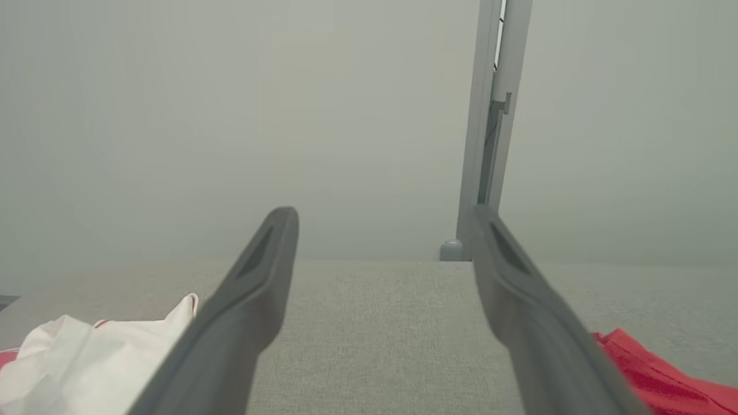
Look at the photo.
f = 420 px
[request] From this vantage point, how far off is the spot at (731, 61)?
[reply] Around 23.1 inches
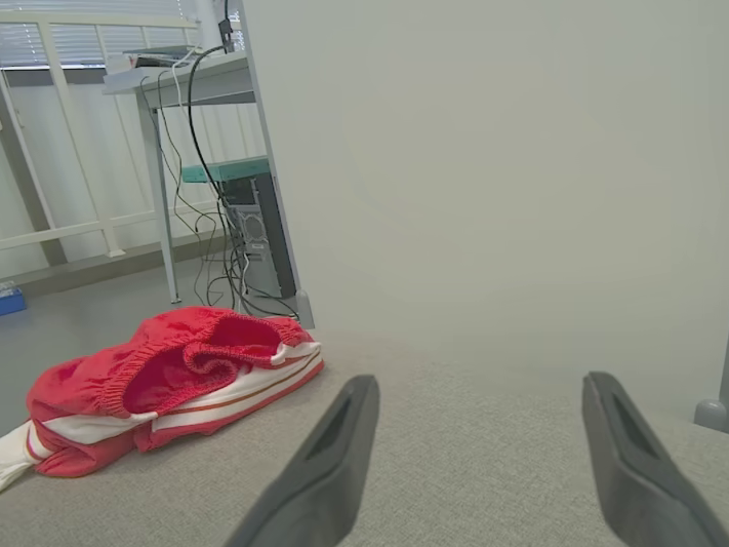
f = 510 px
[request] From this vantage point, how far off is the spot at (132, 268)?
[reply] Around 115.2 inches
